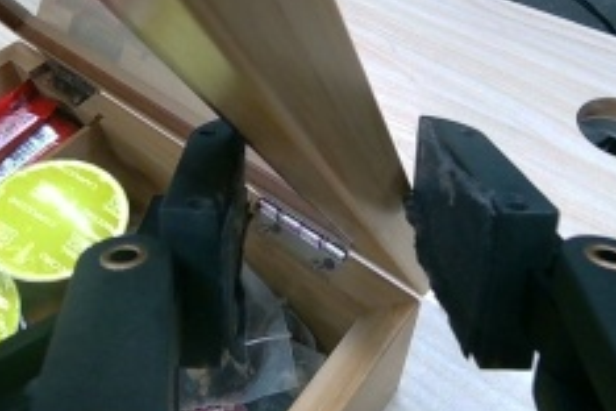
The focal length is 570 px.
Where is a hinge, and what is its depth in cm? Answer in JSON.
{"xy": [311, 246], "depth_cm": 19.3}
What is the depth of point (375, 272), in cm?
18.3
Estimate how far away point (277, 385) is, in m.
0.18
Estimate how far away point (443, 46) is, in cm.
38.6
